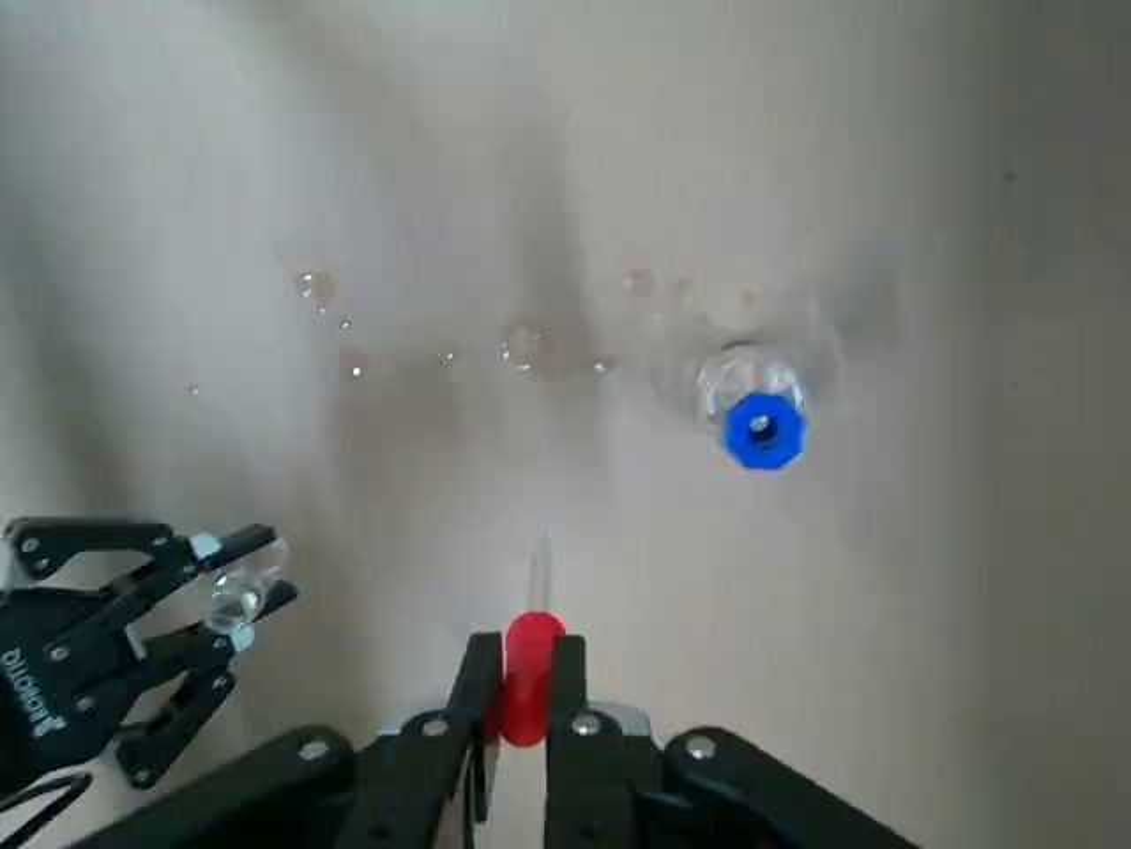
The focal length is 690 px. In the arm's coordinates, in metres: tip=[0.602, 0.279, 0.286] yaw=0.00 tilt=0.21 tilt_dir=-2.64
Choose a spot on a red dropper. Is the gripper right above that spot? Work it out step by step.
Red dropper: at (529, 658)
Going straight down, the gripper lands at: (639, 418)
Error right in the picture ≈ 0.001 m
Error up in the picture ≈ 0.006 m, ignoring height (the point only appears below the landing spot because of the viewpoint)
Picture right, in the arm's axes = (cos(yaw), sin(yaw)) = (cos(0.00), sin(0.00)) = (1.000, 0.000)
Picture up, in the arm's axes = (-sin(yaw), cos(yaw)) = (0.000, 1.000)
Move = error right × picture right + error up × picture up = 0.001 × (1.000, 0.000) + 0.006 × (0.000, 1.000) = (0.001, 0.006) m
Target = tip + move = (0.602, 0.279) + (0.001, 0.006) = (0.603, 0.285) m
Length of the move = √(0.001² + 0.006²) = 0.006 m
Lined up (within 0.02 m)? 0.006 < 0.02, so yes
